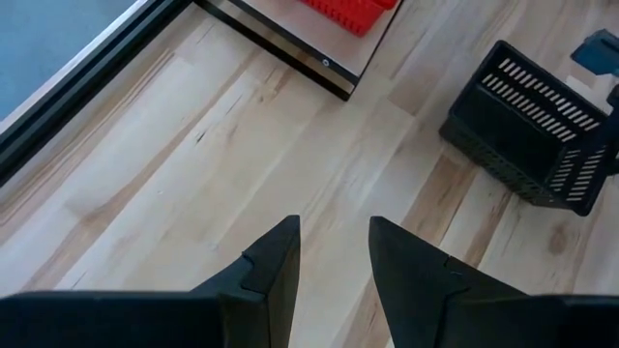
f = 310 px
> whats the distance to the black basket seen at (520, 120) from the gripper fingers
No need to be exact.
The distance separating the black basket from the fingertips is 0.36 m.
